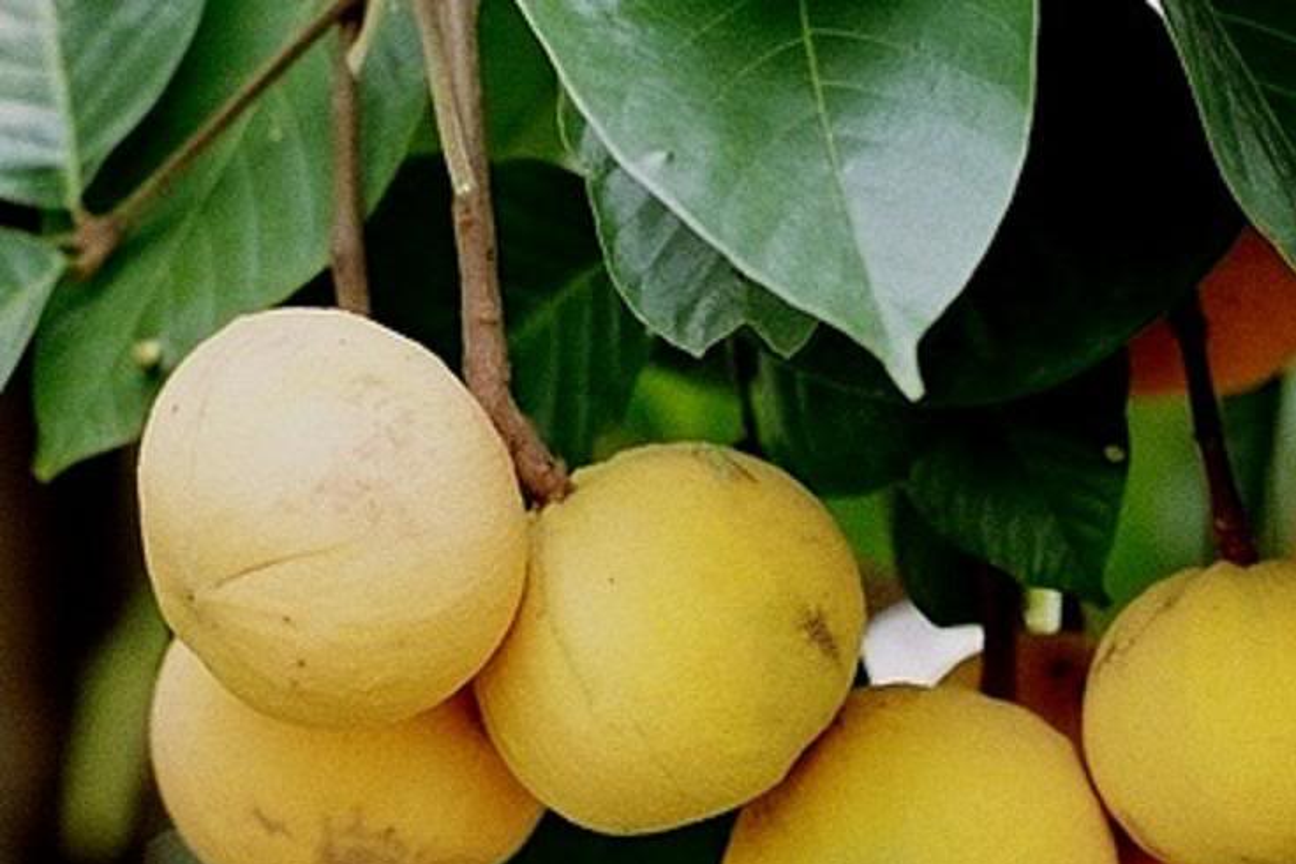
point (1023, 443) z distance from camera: 87 centimeters
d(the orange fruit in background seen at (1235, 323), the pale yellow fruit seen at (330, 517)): 25 centimeters
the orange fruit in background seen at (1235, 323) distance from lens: 91 centimeters
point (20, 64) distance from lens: 91 centimeters
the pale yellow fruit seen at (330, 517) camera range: 73 centimeters
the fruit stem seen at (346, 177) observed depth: 81 centimeters
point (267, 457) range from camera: 73 centimeters
